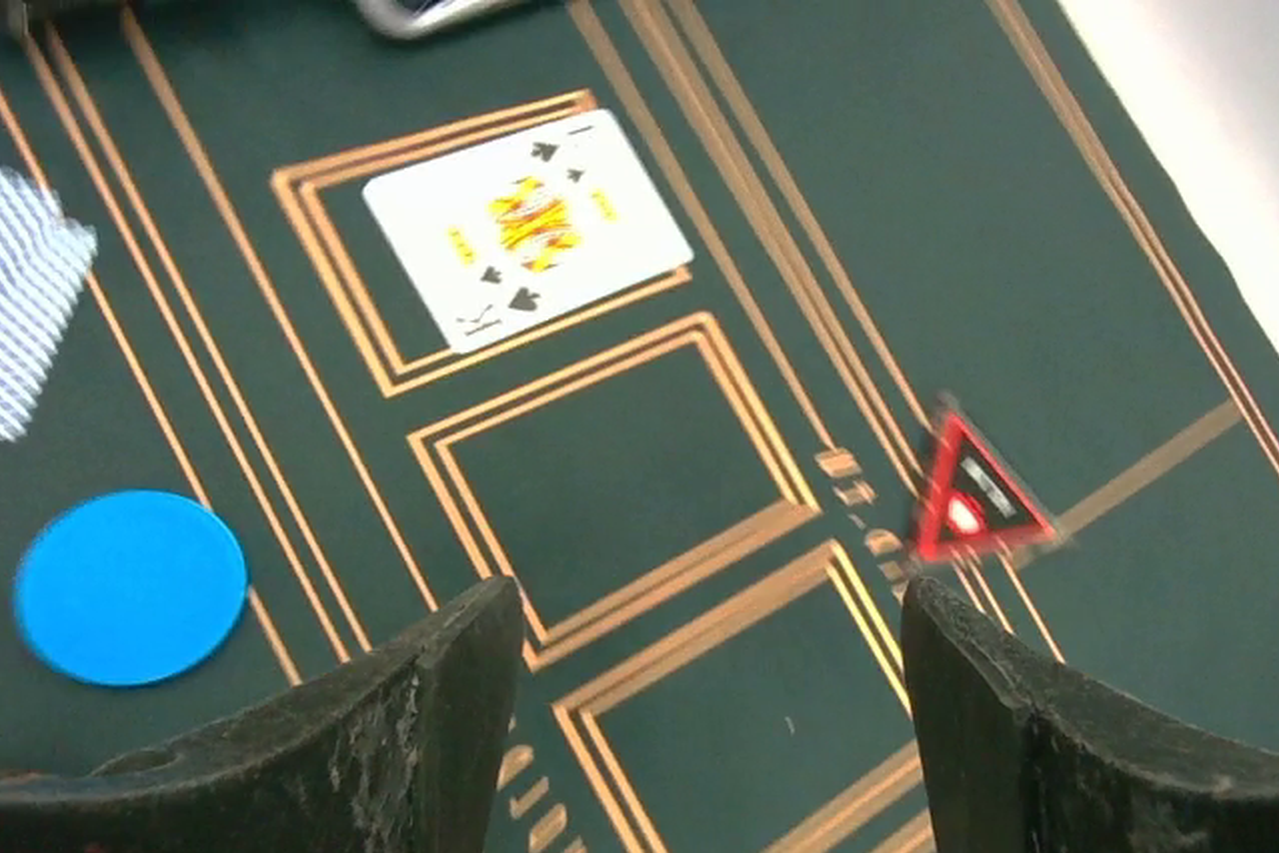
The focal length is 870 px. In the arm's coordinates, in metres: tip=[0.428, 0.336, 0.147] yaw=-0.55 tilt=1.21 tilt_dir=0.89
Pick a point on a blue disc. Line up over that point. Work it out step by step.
Blue disc: at (131, 579)
Going straight down, the gripper lands at: (596, 670)
Gap right in the picture: about -0.124 m
Gap up in the picture: about 0.019 m
Picture right, in the arm's axes = (cos(yaw), sin(yaw)) = (cos(-0.55), sin(-0.55)) = (0.853, -0.523)
Picture up, in the arm's axes = (-sin(yaw), cos(yaw)) = (0.523, 0.853)
Move = gap right * picture right + gap up * picture up = -0.124 * (0.853, -0.523) + 0.019 * (0.523, 0.853) = (-0.096, 0.081) m
New position = tip + move = (0.428, 0.336) + (-0.096, 0.081) = (0.332, 0.417) m
Distance to move = sqrt((-0.096)^2 + 0.081^2) = 0.126 m
Lined up already (within 0.02 m)? 0.126 >= 0.02, so no
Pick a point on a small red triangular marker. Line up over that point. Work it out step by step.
Small red triangular marker: at (979, 511)
Going straight down, the gripper lands at: (596, 670)
Gap right in the picture: about 0.134 m
Gap up in the picture: about 0.059 m
Picture right, in the arm's axes = (cos(yaw), sin(yaw)) = (cos(-0.55), sin(-0.55)) = (0.853, -0.523)
Picture up, in the arm's axes = (-sin(yaw), cos(yaw)) = (0.523, 0.853)
Move = gap right * picture right + gap up * picture up = 0.134 * (0.853, -0.523) + 0.059 * (0.523, 0.853) = (0.145, -0.020) m
New position = tip + move = (0.428, 0.336) + (0.145, -0.020) = (0.573, 0.316) m
Distance to move = sqrt(0.145^2 + (-0.020)^2) = 0.146 m
Lined up already (within 0.02 m)? 0.146 >= 0.02, so no
